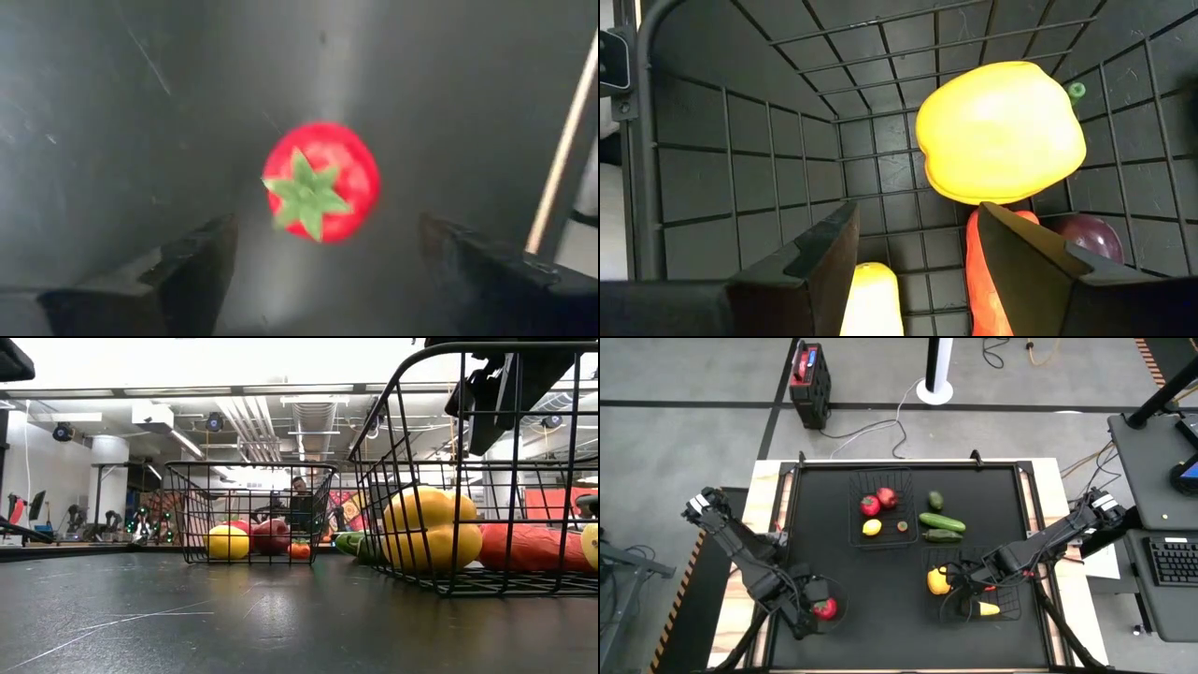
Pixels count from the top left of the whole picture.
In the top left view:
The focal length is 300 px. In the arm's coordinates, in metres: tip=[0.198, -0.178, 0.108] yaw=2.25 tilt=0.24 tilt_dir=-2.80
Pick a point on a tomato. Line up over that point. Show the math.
Tomato: pixel (321, 181)
Going straight down, the gripper lands at: (314, 196)
Error right in the picture: about 0.003 m
Error up in the picture: about 0.008 m
Picture right, in the arm's axes = (cos(yaw), sin(yaw)) = (cos(2.25), sin(2.25)) = (-0.628, 0.778)
Picture up, in the arm's axes = (-sin(yaw), cos(yaw)) = (-0.778, -0.628)
Move = error right * picture right + error up * picture up = 0.003 * (-0.628, 0.778) + 0.008 * (-0.778, -0.628) = (-0.008, -0.003) m
New position = tip + move = (0.198, -0.178) + (-0.008, -0.003) = (0.190, -0.181) m
Distance to move = sqrt((-0.008)^2 + (-0.003)^2) = 0.009 m
Lined up to begin with (within 0.02 m)? 0.009 < 0.02, so yes
